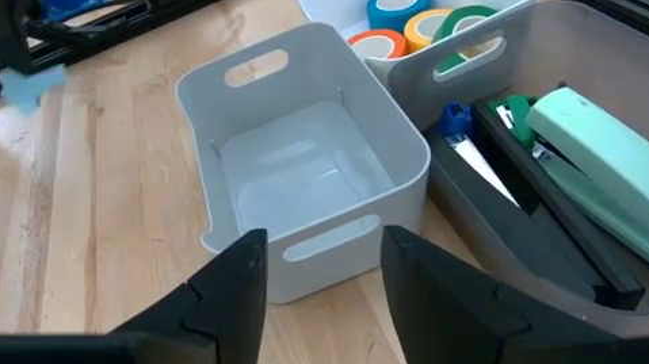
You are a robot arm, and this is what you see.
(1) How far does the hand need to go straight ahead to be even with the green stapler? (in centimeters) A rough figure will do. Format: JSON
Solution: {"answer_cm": 12}
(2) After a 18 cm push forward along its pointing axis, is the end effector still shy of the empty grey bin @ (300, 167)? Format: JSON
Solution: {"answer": true}
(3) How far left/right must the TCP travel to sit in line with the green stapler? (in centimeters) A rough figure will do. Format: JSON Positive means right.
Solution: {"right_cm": 17}
